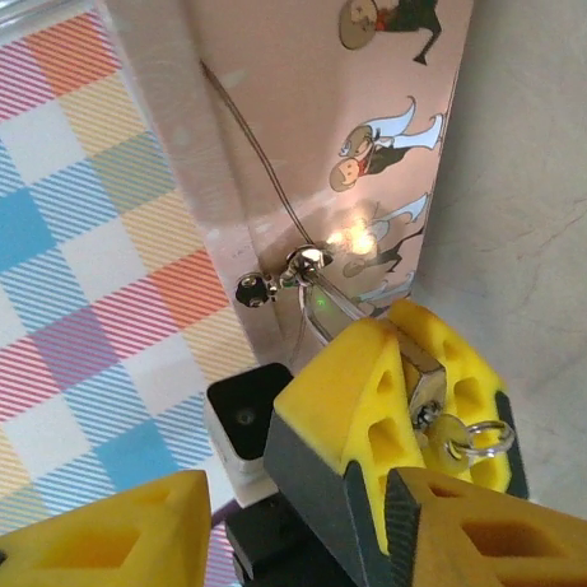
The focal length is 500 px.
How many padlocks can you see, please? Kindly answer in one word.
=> One
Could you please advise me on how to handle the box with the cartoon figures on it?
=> Hold it gently and avoid squeezing or pulling on it, so that its surface and metal clasp aren't damaged.
Estimate how far the padlock near (x=425, y=369) sits to the left or right of the gripper tips. Give it in centimetres. Positive means right.
=> +3.3
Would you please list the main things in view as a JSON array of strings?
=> ["pink box with cartoon figures", "metal clasp", "padlock", "key", "yellow and black gripper fingers", "small black and white device", "colourful checked cloth", "grey surface"]
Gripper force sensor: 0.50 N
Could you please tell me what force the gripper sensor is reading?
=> The gripper force sensor is reading 0.50 N.
